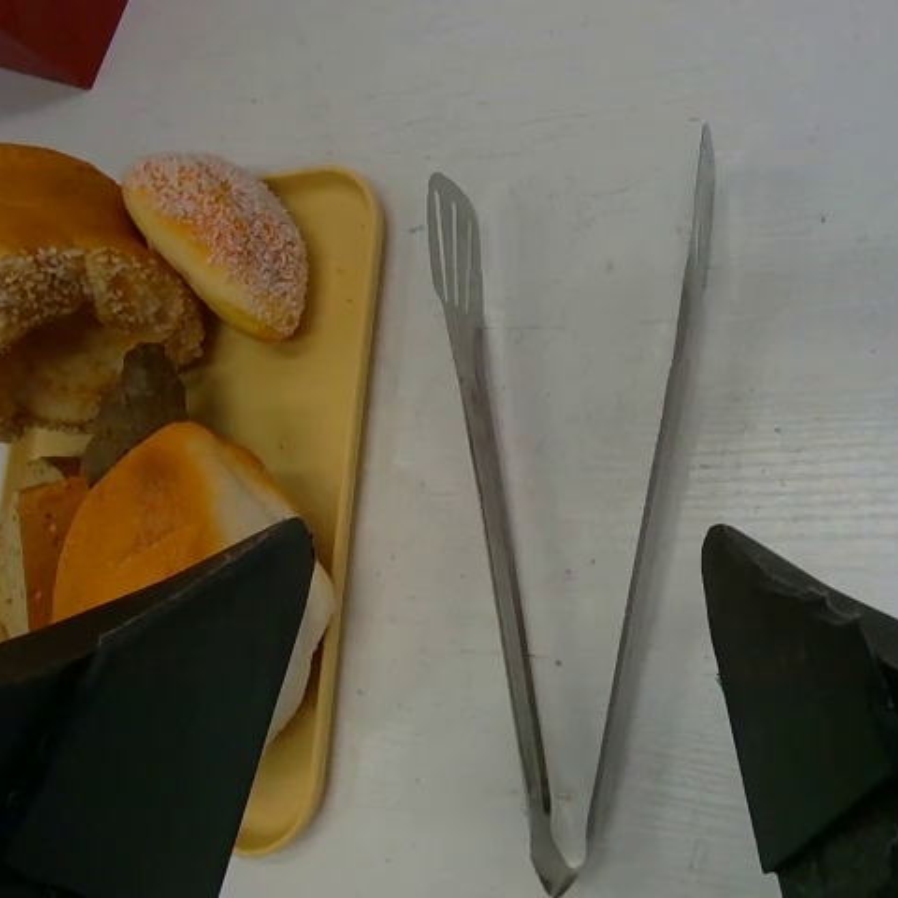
Operator: If the camera pans steadily, which direction, left or right, makes the bun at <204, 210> drop out of view soonest?
Robot: Right
Operator: If the image is split into two equal columns numbered 0 and 1 from the right, which holds the bun, column 0 or column 1?
Robot: Column 1
Operator: Which way should the camera pan to bring the yellow tray at <287, 401> to the middle of the frame: right or left?
Robot: Left
